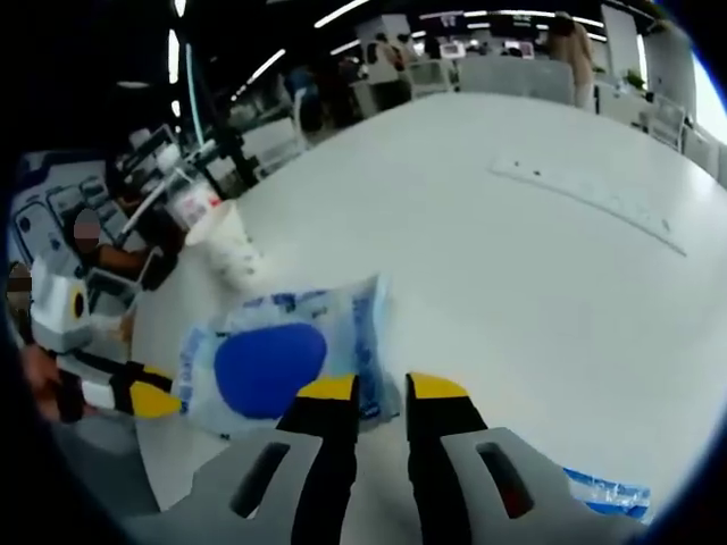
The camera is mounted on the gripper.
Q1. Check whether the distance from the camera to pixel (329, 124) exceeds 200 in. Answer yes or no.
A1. No

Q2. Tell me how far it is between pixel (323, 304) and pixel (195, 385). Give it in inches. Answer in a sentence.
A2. Taking depth into account, pixel (323, 304) and pixel (195, 385) are 5.7 in apart.

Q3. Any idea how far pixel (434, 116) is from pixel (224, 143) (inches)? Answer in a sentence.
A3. Between pixel (434, 116) and pixel (224, 143), the distance is 20.3 in.

